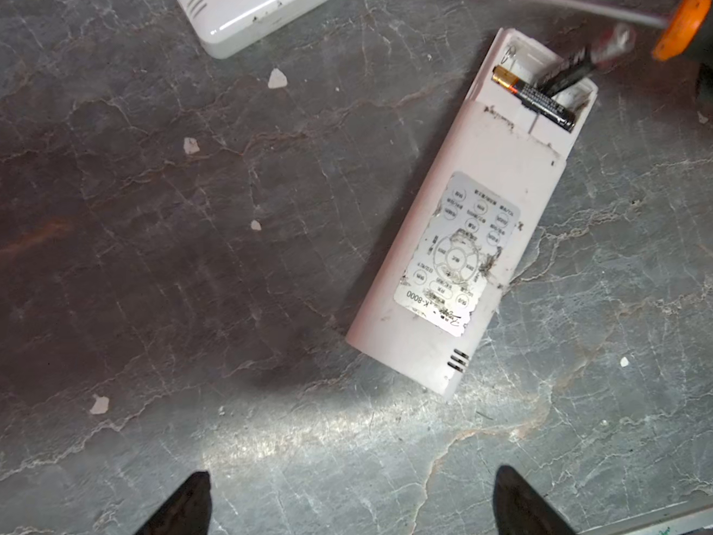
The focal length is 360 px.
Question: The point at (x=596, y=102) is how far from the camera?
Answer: It's roughly 191 millimetres from the lens.

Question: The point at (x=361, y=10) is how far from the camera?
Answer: It's roughly 177 millimetres from the lens.

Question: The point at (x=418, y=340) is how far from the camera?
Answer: It's roughly 161 millimetres from the lens.

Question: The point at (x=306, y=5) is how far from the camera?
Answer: It's roughly 168 millimetres from the lens.

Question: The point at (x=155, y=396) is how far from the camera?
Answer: It's roughly 163 millimetres from the lens.

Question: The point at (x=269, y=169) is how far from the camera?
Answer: It's roughly 171 millimetres from the lens.

